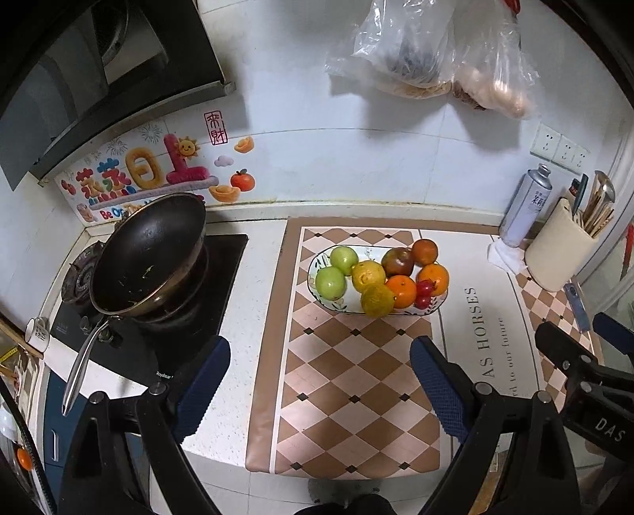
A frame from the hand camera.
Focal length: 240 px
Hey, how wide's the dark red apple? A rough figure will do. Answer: Roughly 6 centimeters.
